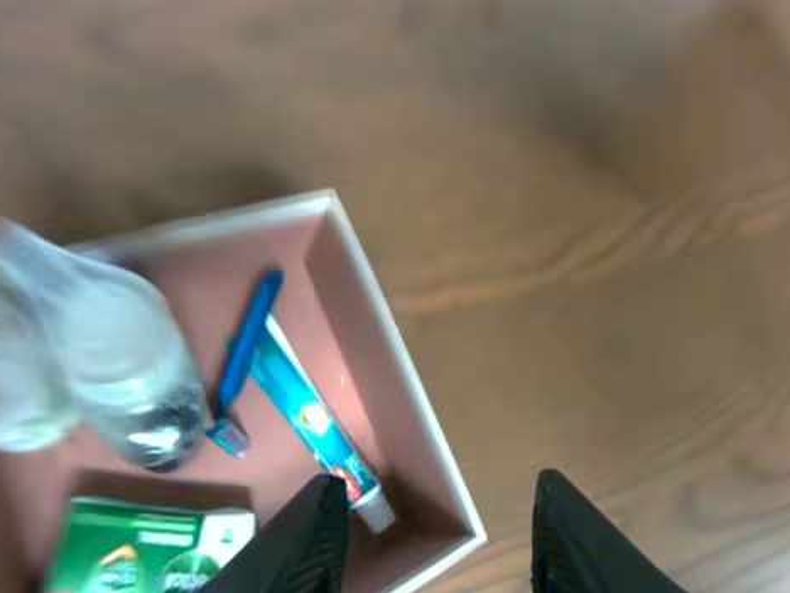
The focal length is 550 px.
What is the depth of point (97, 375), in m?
0.180
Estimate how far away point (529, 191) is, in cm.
46.2
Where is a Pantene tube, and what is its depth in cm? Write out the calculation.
Position in the image: (277, 372)
Opposite edges: (260, 342), (381, 531)
Size in the image = √((381 − 260)² + (531 − 342)²) = 224 px
Actual size ≈ 13.2 cm
Distance from the camera = focal length × actual size / size in the image = 550 × 13.2 / 224 = 32.4 cm
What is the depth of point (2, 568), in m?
0.232
